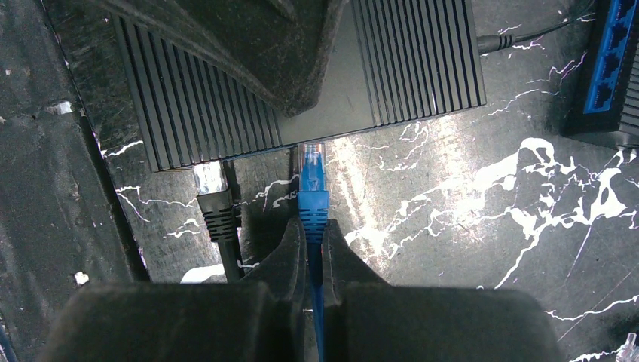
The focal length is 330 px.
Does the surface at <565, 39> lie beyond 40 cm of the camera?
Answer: no
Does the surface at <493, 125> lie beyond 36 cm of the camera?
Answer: no
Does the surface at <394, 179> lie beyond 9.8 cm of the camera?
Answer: yes
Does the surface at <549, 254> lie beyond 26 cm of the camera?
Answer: no
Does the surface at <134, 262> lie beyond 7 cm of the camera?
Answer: yes
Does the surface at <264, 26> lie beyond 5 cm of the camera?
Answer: yes
